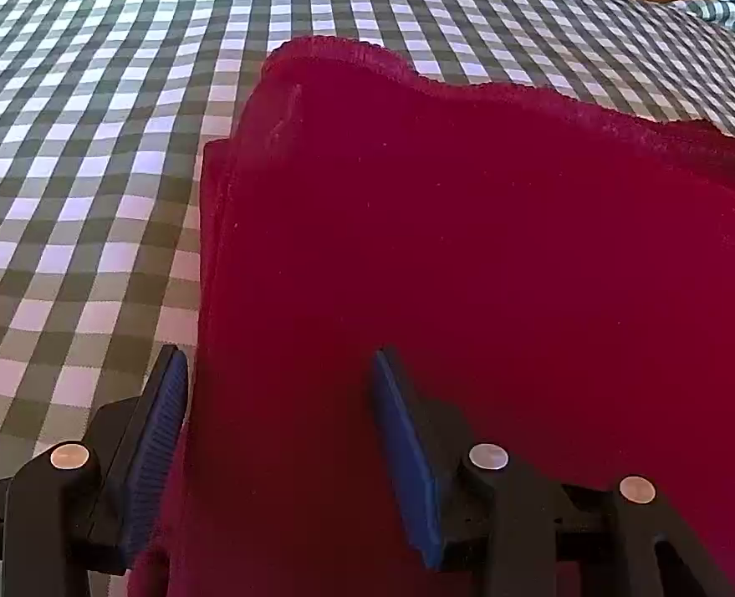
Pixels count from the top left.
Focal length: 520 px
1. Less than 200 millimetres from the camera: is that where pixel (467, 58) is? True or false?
false
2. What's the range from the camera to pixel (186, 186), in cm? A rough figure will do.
Its depth is about 20 centimetres.
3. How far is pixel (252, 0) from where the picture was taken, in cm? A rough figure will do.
Close to 32 centimetres.
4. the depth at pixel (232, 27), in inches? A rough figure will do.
Around 12 inches.
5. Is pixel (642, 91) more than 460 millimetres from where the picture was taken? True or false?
false
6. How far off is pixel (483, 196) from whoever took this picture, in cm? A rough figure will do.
Roughly 18 centimetres from the viewpoint.
